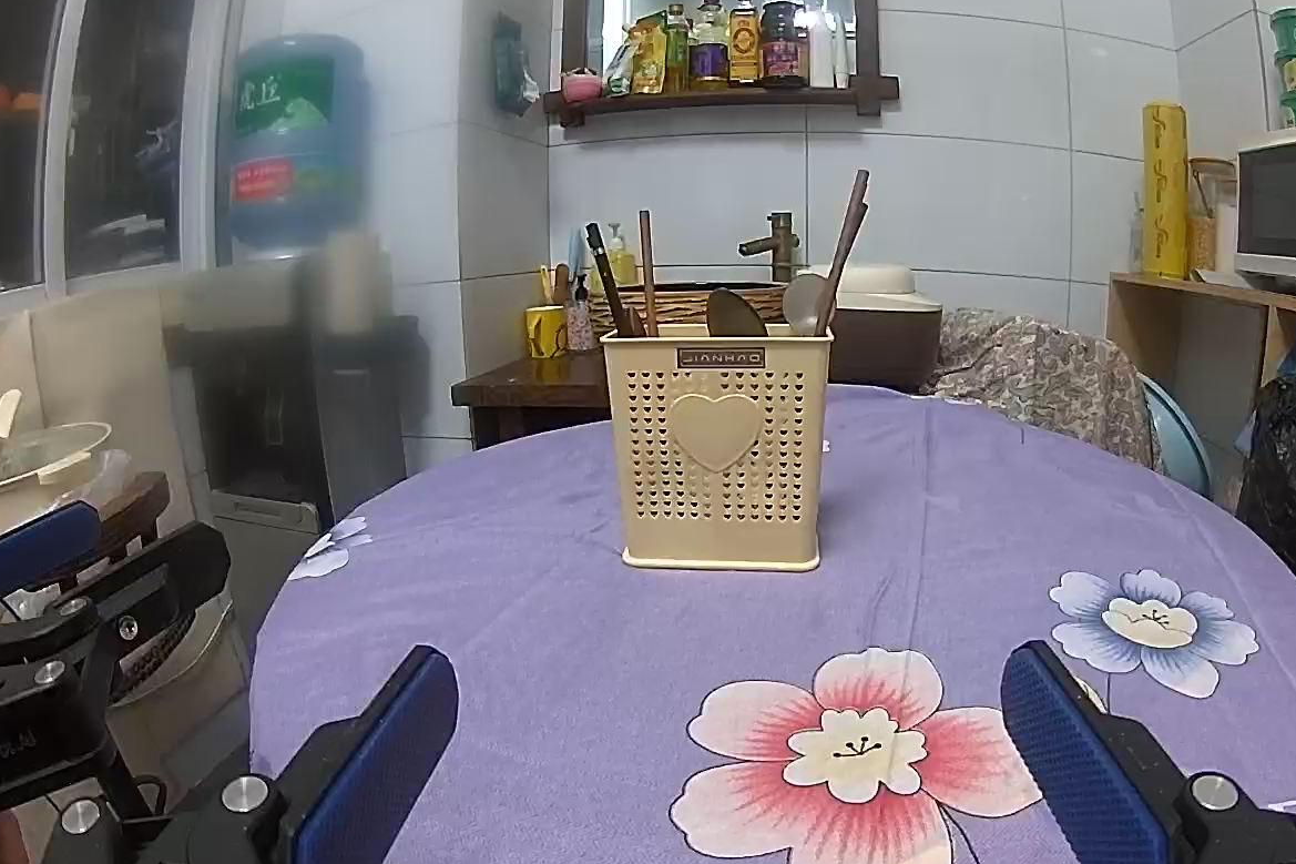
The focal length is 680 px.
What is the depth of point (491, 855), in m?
0.215
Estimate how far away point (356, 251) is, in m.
0.930
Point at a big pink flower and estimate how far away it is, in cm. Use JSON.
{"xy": [847, 773], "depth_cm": 26.3}
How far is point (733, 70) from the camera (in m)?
1.252
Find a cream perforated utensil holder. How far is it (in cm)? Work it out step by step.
Position in the image: (712, 417)
Endpoints: (614, 445), (822, 449)
Apparent size = √((822 − 614)² + (449 − 445)²) = 208 px
Physical size ≈ 13.0 cm
Distance = focal length × physical size / apparent size = 680 × 13.0 / 208 = 42.5 cm
